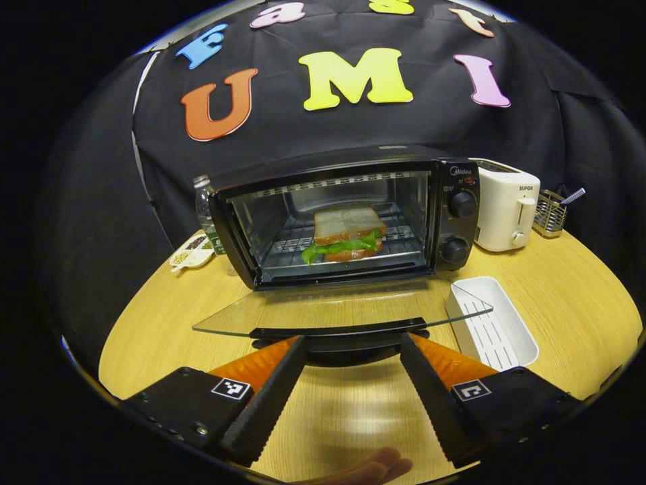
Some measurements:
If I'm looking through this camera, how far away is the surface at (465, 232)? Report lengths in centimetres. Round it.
It's roughly 23 cm from the lens.
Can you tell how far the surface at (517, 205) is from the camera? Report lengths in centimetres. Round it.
About 23 cm from the camera.
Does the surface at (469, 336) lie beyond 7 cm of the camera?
Yes.
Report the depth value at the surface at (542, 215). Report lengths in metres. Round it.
About 0.29 m.
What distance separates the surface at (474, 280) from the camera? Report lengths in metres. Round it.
I'd estimate 0.21 m.
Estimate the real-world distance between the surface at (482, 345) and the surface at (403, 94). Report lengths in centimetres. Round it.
It comes to 73 cm.
